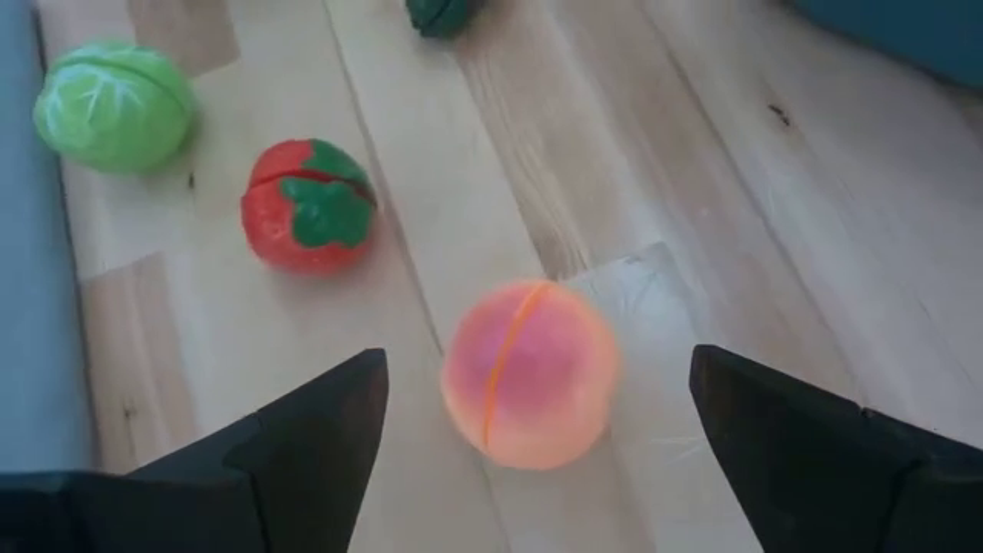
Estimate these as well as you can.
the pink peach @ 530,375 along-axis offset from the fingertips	1.4 centimetres
